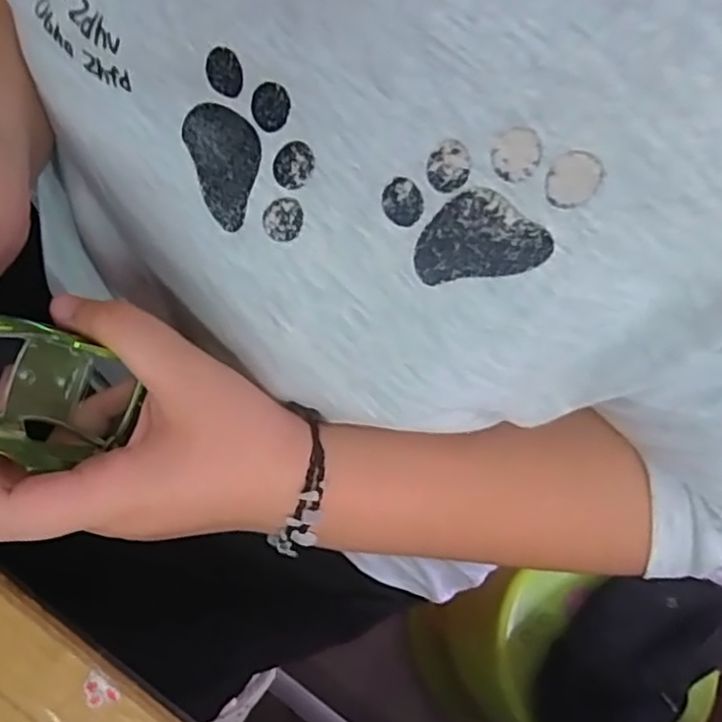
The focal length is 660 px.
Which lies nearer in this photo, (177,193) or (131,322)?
(131,322)

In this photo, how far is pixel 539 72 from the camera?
180mm

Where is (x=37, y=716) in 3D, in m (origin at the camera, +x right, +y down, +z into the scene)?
(-0.108, 0.120, 0.198)

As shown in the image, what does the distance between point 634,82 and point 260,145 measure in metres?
0.114

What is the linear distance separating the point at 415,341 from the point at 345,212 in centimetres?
4.8

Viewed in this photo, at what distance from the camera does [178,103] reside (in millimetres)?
241

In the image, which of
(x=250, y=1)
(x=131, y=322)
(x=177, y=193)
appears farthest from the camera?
(x=177, y=193)

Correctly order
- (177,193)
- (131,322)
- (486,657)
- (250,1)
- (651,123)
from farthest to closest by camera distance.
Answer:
(486,657) > (177,193) > (131,322) > (250,1) > (651,123)

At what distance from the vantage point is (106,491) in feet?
0.719

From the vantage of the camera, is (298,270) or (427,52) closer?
(427,52)

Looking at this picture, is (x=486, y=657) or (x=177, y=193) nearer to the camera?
(x=177, y=193)

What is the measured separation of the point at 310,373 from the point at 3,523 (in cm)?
12.2

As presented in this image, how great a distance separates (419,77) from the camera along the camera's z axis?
0.633 feet

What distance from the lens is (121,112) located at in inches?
10.13

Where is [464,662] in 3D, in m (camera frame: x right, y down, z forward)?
(0.127, 0.387, 0.848)

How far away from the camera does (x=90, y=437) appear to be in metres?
0.274

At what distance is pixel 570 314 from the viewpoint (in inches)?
8.08

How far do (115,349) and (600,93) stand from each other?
164mm

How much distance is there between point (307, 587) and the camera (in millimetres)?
444

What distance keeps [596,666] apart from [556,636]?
0.050 metres

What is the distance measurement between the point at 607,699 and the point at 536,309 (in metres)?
0.657

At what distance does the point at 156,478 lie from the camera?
22.7 centimetres

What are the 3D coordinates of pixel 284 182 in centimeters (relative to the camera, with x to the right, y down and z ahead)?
(-2.8, -5.9, 23.0)
